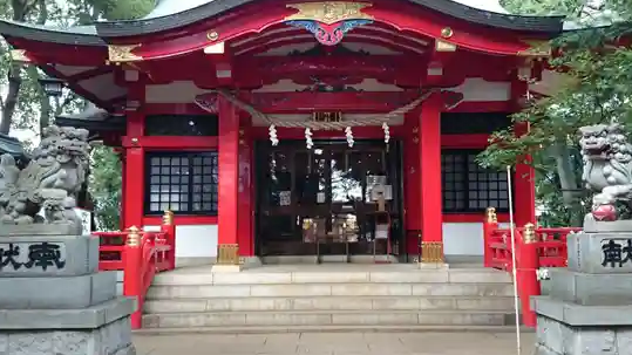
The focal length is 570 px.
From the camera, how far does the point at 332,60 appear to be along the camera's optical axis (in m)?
11.4

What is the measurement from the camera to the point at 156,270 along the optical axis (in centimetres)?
1053

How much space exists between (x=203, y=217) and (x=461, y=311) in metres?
6.12

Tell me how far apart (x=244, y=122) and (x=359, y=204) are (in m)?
3.41

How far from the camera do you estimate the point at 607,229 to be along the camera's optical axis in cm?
475

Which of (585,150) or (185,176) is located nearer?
(585,150)

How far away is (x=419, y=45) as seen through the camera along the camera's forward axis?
1087 cm

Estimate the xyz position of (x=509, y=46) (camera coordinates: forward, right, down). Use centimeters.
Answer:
(1023, 347, -235)

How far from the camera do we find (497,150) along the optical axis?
27.2 feet

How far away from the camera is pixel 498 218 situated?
12.5 m

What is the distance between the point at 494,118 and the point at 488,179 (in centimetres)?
136

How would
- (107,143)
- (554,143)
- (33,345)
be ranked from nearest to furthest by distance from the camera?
(33,345)
(554,143)
(107,143)

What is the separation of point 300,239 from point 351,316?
4.79 meters

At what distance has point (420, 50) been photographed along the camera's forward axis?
11.1 m

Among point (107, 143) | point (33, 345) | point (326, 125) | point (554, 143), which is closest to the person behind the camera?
point (33, 345)

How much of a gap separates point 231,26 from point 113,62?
2226mm

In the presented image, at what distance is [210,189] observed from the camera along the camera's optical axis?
42.2ft

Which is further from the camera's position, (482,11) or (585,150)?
(482,11)

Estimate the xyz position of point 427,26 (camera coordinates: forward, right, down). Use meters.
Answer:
(9.98, 1.94, -2.64)

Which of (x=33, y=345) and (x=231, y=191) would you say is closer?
(x=33, y=345)

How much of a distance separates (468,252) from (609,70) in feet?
23.2

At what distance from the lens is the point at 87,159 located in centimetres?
554

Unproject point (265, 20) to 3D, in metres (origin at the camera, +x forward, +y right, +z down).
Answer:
(9.91, -0.87, -2.71)
